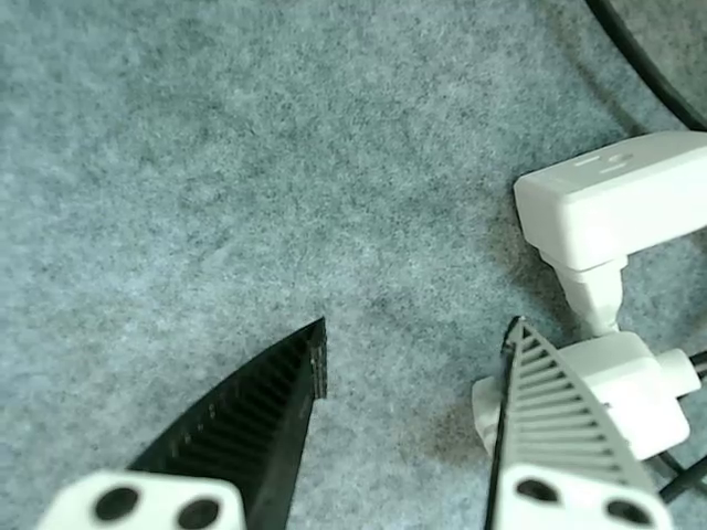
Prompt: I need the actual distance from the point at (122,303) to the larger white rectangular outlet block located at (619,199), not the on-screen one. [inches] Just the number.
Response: 4.8

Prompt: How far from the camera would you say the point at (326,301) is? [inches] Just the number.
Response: 5.4

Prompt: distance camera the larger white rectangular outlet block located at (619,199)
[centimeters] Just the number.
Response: 11.4

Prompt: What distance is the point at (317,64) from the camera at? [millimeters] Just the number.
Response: 126

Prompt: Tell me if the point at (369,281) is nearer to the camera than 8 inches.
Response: yes

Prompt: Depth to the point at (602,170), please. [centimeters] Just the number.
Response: 12.1

